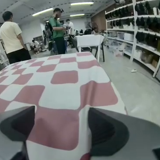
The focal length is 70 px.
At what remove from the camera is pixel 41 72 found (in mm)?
237

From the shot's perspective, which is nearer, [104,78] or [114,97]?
[114,97]

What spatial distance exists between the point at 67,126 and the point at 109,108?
0.331 ft

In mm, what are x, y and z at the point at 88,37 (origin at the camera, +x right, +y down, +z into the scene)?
(256, -993, 1404)

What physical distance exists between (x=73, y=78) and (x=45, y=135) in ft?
0.54

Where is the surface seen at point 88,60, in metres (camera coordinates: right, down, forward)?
(0.042, -0.090, 0.308)

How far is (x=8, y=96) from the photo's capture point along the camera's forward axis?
0.13m

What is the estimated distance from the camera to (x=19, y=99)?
0.435ft

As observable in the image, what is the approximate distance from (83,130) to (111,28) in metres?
4.11

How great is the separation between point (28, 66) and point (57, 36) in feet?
4.89

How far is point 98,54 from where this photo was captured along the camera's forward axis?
1801 millimetres

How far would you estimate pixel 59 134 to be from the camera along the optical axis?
0.299ft

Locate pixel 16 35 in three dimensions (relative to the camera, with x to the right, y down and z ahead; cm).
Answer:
(-110.1, -82.2, 65.0)

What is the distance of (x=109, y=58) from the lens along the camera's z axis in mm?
2346

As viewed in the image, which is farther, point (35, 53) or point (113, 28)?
point (35, 53)

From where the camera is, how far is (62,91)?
166 mm

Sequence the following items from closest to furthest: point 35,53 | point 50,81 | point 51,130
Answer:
point 51,130
point 50,81
point 35,53

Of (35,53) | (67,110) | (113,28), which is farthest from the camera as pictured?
(35,53)

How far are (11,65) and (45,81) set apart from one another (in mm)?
477

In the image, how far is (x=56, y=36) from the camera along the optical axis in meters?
1.35

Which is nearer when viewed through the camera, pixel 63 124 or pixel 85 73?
pixel 63 124

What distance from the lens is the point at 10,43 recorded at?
0.64 m

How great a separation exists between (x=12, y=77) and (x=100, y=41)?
5.905ft
